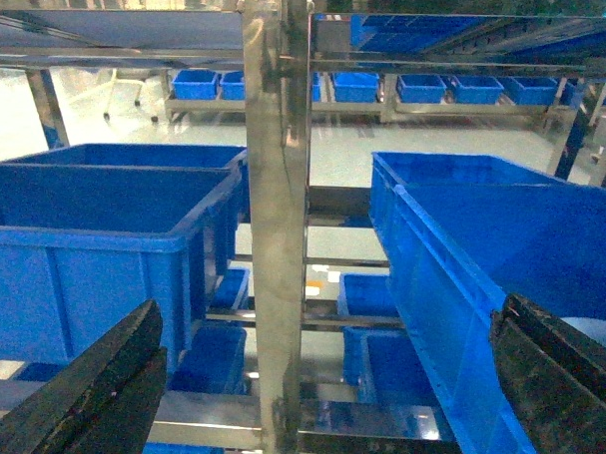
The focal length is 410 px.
### How much do the fingers need to go left or right to get in line with the steel shelf post at column 279, row 225 in m?
0.019 m left

### I need the approach-axis distance from the fingertips to the steel shelf post at column 279, row 225. Measure in m.
0.165 m

